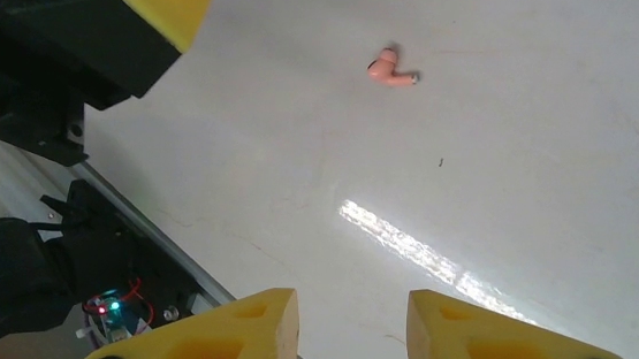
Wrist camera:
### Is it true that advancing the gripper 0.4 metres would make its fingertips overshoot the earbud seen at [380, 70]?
Yes.

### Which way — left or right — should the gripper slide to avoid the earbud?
Left.

